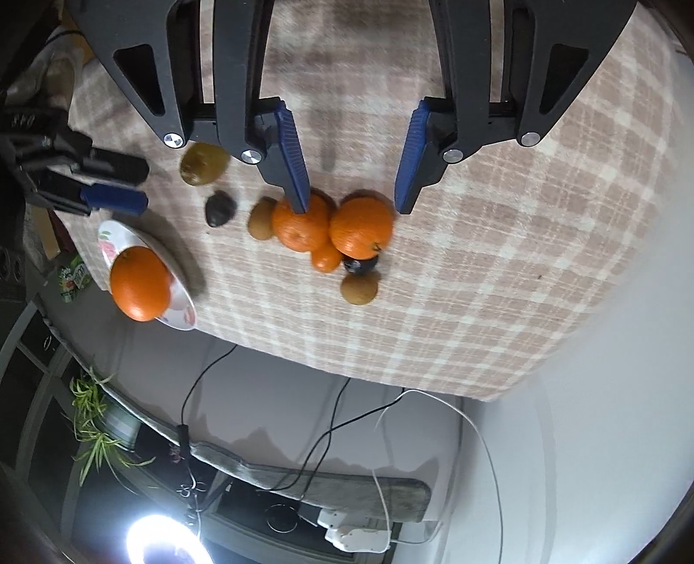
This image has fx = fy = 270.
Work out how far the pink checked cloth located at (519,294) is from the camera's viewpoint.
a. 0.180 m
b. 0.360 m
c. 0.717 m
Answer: a.
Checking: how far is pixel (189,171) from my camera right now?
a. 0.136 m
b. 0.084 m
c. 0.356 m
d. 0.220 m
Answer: a.
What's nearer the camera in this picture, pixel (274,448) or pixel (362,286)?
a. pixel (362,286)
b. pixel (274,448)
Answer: a.
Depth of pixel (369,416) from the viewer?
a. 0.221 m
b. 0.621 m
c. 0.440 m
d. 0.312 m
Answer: c.
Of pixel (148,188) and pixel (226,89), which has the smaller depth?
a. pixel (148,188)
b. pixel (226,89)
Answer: b.
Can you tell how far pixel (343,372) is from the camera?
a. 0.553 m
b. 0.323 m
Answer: b.
